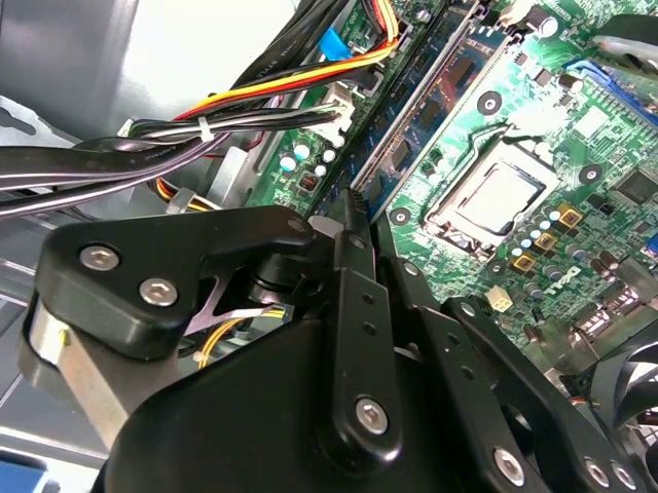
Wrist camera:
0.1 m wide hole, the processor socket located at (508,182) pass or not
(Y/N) Y
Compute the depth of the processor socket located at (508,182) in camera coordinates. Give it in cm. 21.8
